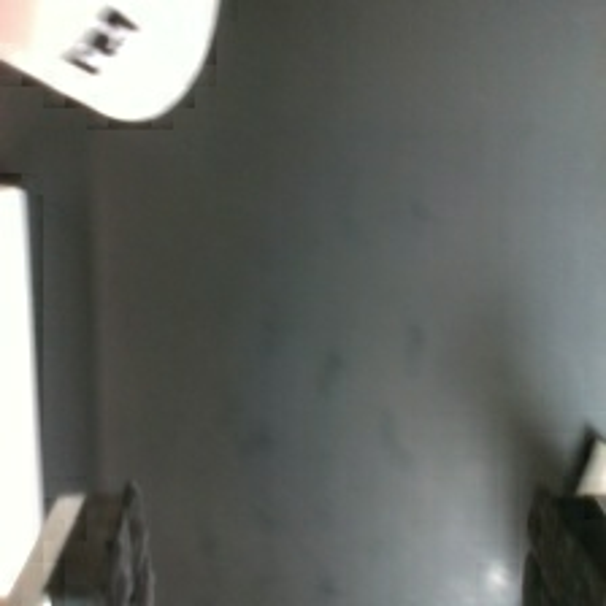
- Now find how far the white strip at pixel [14, 323] is from point [212, 288].
(A) 2.0 in
(B) 3.7 in
- B
- Find the distance between the white strip at pixel [14, 323] and the camera.
(A) 8.0 in
(B) 13.8 in
- A
- Point [317, 85] and point [325, 296]: distance?
(A) 2.1 in
(B) 9.1 in
(C) 4.4 in
- A
- How far apart, point to point, are point [163, 396] and point [198, 98]?
(A) 3.2 in
(B) 5.8 in
- A
- From the camera, how far is point [212, 288]?
(A) 21.6 in
(B) 8.0 in
(C) 13.1 in
(D) 4.8 in
- B
- please estimate depth for point [163, 396]
(A) 25.9 in
(B) 8.3 in
(C) 4.7 in
(D) 14.6 in
- B
